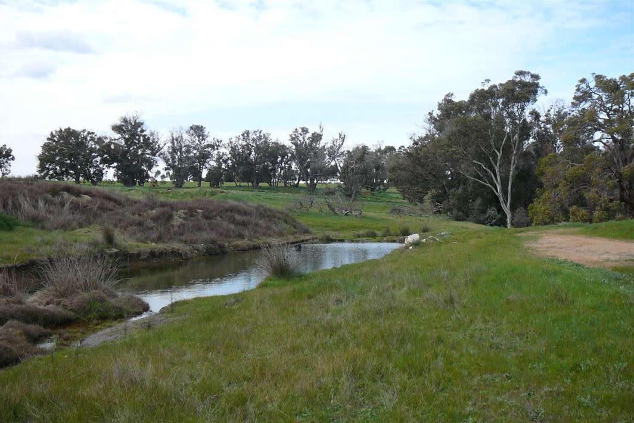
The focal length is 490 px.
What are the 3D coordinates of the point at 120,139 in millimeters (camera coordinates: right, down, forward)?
(-31240, -11394, 77125)

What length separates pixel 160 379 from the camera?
5887 mm

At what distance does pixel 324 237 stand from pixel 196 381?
3290 centimetres

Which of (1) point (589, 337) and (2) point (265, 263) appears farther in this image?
(2) point (265, 263)

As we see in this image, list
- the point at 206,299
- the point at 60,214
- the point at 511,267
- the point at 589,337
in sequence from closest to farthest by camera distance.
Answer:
the point at 589,337 < the point at 511,267 < the point at 206,299 < the point at 60,214

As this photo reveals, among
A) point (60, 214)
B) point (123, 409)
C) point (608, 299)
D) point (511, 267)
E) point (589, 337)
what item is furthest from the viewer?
point (60, 214)

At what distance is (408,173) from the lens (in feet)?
188

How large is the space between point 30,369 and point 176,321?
374cm

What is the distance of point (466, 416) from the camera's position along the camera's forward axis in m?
4.67

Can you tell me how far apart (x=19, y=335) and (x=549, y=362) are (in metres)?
9.82

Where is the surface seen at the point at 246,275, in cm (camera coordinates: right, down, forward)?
(-311, 281, 2145)

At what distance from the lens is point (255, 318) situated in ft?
32.0

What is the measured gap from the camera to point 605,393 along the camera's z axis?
4801 mm

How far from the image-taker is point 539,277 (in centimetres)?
1040

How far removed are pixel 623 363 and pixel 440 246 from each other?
17.5m

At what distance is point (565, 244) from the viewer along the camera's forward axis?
17688 millimetres

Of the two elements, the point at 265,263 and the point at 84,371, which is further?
the point at 265,263

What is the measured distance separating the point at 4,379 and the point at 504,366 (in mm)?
6799

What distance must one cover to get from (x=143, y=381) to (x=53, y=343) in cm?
560

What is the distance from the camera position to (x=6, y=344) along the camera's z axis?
29.4ft

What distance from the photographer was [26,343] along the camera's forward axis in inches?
374

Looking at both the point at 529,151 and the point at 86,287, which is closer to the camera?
the point at 86,287

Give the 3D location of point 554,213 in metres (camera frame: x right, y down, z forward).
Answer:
(15.69, 0.10, 32.06)
